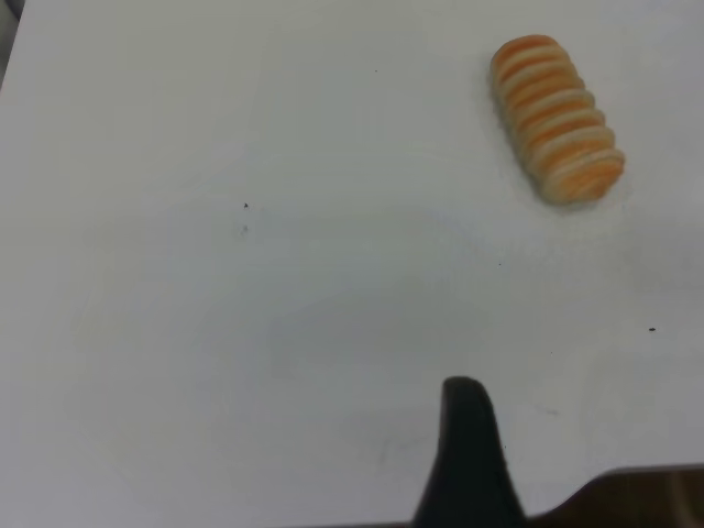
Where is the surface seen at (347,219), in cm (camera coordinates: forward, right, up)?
(50.0, -0.9, 3.9)

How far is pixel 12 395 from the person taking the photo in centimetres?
44.3

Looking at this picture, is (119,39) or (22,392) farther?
(119,39)

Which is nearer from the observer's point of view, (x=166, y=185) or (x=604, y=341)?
(x=604, y=341)

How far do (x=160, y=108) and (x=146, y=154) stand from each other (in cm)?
4.6

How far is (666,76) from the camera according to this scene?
0.555 metres

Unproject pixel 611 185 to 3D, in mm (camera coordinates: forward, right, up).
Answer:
(482, 179, 62)

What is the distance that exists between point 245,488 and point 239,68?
34.3cm

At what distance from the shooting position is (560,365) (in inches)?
17.49

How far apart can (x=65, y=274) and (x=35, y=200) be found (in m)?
0.071

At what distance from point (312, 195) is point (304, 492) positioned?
0.711ft

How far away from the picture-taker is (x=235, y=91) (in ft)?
1.830

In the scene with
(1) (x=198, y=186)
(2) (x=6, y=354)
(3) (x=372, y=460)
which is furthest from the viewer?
(1) (x=198, y=186)

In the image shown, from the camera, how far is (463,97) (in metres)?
0.551

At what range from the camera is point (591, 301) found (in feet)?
1.526

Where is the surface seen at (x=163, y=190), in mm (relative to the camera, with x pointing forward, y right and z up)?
(515, -149, 62)

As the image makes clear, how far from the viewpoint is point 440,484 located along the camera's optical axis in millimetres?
91

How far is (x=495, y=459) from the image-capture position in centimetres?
9.8

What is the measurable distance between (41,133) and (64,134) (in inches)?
0.74

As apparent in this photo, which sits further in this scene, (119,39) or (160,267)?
(119,39)

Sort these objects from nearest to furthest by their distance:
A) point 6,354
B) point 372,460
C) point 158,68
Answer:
point 372,460 < point 6,354 < point 158,68

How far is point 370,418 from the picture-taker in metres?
0.431

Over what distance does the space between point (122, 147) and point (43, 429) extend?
0.223m
